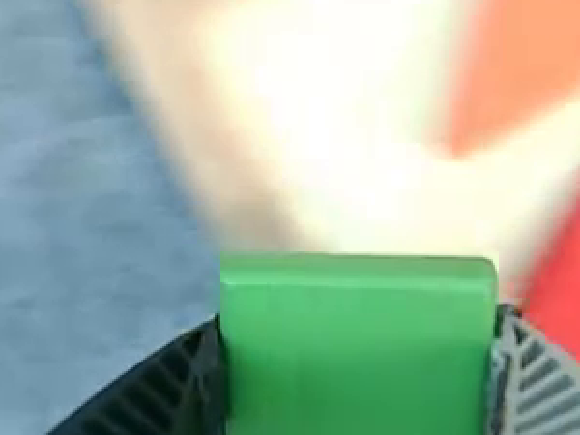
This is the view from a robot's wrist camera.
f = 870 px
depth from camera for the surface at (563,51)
13.0 cm
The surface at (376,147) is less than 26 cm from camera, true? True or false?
true
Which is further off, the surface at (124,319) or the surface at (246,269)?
the surface at (124,319)
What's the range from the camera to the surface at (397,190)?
14.7 cm
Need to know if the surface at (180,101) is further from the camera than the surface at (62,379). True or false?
false
